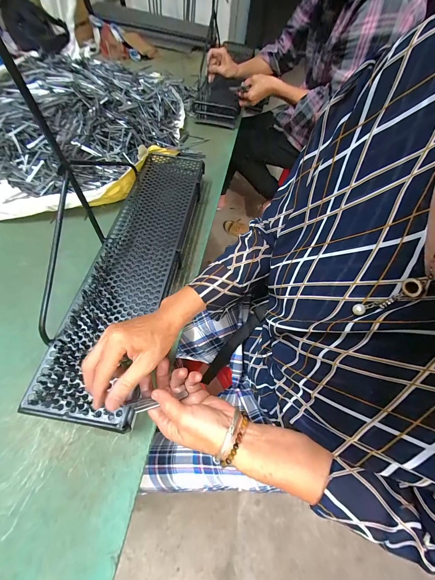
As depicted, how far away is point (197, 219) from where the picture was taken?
0.601m

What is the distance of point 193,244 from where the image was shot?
1.839 ft

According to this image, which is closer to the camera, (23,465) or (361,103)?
(361,103)

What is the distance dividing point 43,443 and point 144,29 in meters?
1.748

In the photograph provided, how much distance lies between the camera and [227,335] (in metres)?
0.485

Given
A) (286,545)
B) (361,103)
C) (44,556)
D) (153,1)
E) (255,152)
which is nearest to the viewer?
(361,103)

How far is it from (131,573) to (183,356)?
71.9 cm

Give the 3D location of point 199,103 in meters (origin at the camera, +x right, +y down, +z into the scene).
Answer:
(-0.061, -0.647, 0.798)

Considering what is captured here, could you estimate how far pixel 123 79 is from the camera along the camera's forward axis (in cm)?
80.6

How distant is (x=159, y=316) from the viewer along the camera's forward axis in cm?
30.4

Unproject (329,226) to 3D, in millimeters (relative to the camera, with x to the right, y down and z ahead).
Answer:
(116, -66, 245)

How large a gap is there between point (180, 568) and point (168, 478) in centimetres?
57.4

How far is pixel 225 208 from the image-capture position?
1.527 m

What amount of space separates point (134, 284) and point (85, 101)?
65.3cm

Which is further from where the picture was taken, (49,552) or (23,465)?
(23,465)

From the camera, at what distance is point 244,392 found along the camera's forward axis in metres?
0.429

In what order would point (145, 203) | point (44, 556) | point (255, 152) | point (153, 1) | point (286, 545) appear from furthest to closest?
1. point (153, 1)
2. point (255, 152)
3. point (286, 545)
4. point (145, 203)
5. point (44, 556)

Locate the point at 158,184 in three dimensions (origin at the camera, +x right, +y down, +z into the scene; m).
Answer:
(-0.142, -0.257, 0.562)

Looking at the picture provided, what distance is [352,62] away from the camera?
2.058 ft

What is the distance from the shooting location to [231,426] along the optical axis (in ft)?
0.868

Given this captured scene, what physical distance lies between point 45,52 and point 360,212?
1.081 meters

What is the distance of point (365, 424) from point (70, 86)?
0.995 m

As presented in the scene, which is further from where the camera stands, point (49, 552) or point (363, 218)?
point (49, 552)
